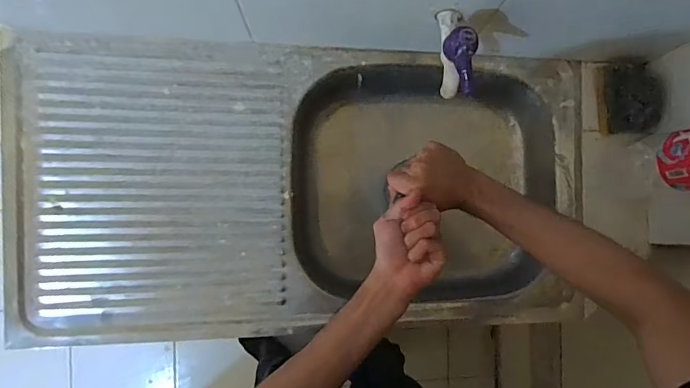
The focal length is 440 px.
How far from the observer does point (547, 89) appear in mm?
671

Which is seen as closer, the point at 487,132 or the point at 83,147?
the point at 83,147

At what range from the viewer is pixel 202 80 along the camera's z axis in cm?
65.1

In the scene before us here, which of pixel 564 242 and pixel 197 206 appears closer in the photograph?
pixel 564 242

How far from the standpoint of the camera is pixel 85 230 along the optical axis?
25.11 inches

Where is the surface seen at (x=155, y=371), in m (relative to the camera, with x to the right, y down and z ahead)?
(-0.599, 0.576, 1.485)

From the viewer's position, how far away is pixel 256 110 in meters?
0.652

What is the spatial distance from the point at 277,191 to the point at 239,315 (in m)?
0.180

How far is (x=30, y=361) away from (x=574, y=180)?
5.342ft

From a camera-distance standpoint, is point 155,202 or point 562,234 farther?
point 155,202

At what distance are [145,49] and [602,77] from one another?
0.658 metres

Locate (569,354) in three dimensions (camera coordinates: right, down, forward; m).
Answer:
(0.552, 0.396, 1.000)

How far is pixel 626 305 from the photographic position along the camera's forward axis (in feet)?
1.340

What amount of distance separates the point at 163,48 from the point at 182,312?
0.359 m

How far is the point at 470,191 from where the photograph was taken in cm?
53.6

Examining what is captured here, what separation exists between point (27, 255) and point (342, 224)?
1.403 ft

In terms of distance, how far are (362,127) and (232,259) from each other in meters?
0.304

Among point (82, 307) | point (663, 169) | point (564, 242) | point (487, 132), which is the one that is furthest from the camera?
point (487, 132)

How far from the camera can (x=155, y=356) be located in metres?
1.488

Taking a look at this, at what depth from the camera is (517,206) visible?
1.662ft

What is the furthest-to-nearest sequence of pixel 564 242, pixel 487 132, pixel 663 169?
pixel 487 132 > pixel 663 169 > pixel 564 242

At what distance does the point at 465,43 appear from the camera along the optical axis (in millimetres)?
485

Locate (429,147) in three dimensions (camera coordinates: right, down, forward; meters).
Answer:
(0.107, -0.057, 0.544)
